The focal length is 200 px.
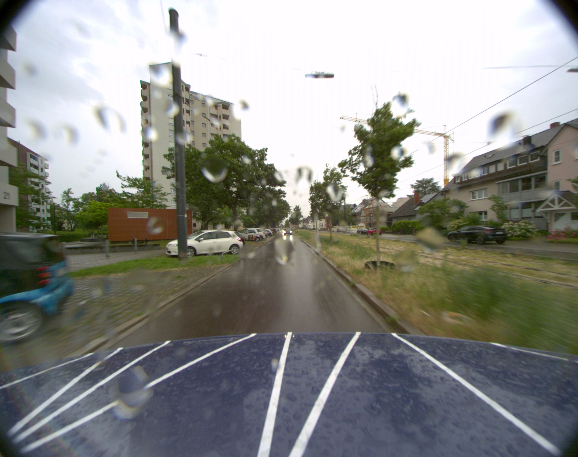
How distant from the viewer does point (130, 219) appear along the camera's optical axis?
20.9m

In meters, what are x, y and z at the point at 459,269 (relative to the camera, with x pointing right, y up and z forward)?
(6.44, -1.47, 7.72)

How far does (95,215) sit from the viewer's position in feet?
83.4

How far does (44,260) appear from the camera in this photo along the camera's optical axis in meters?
3.26

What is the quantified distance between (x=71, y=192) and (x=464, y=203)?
121614 mm

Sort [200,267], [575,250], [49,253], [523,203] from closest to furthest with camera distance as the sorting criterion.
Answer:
[49,253], [200,267], [575,250], [523,203]

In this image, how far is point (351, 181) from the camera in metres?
6.70

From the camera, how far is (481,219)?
23.7m

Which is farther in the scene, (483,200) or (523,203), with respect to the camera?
(483,200)

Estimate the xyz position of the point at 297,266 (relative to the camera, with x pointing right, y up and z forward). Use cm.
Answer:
(31, -155, 879)

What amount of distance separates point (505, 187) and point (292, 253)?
26.9m

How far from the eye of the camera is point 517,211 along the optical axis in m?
21.3

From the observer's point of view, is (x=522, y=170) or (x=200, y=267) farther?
(x=522, y=170)

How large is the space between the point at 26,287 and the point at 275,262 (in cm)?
764

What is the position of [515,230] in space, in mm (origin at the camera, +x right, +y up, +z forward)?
(20137, -12, 18118)

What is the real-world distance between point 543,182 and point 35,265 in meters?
37.5

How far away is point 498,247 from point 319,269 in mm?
15905

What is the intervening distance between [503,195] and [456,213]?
4.63m

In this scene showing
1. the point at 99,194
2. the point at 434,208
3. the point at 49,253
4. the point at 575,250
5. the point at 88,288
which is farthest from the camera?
the point at 99,194

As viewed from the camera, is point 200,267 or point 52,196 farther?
point 52,196

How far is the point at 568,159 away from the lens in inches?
679

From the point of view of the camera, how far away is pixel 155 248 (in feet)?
48.0

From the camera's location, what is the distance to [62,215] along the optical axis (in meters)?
79.7
